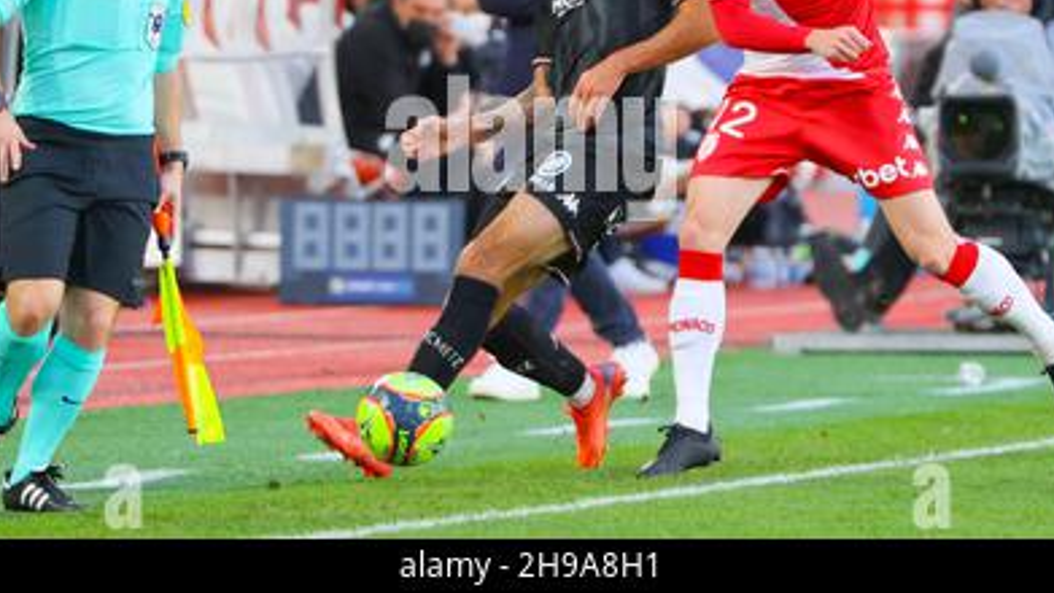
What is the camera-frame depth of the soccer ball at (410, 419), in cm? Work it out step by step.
Opposite edges: (354, 419), (454, 419)
True size parallel to the image plane: about 29.9 cm
Apparent size = 454 - 354 = 100 px
Focal length: about 3290 px
Depth = focal length * true size / apparent size = 3290 * 29.9 / 100 = 983.7 cm
